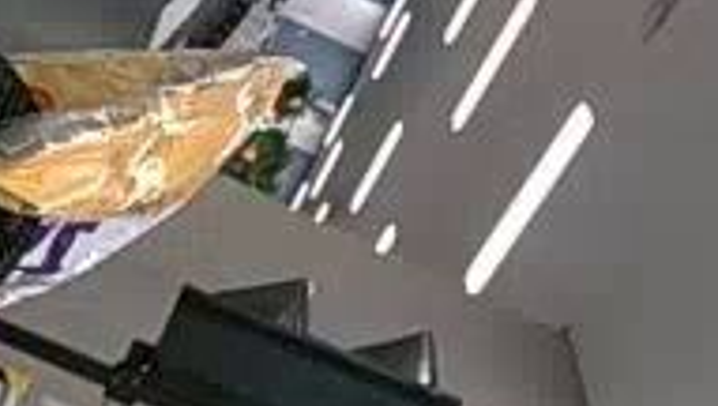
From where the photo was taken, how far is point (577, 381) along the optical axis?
10.483ft

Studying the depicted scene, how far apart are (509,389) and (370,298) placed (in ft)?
1.90

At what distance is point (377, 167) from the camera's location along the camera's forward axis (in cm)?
896.7

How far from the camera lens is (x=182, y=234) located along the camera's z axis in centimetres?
282.5

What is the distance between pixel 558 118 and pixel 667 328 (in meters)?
2.01

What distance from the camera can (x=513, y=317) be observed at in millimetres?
3395

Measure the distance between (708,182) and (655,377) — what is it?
0.72m

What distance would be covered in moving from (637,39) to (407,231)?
2997 millimetres

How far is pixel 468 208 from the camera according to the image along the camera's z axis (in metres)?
5.48

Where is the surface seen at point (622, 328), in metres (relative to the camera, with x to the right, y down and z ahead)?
(0.957, 0.459, 3.092)

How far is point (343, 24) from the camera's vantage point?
45.802 feet

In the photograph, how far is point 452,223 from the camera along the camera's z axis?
5610 millimetres

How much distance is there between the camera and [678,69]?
3.54m

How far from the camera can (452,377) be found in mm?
2843

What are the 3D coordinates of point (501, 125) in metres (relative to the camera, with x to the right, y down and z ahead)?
(0.951, -0.528, 5.584)

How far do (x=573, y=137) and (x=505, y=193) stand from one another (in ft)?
2.41

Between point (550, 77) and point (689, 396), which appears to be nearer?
point (689, 396)

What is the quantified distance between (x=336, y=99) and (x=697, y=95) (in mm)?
11466

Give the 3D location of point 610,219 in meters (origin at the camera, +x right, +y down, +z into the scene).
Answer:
(1.057, 0.067, 3.546)
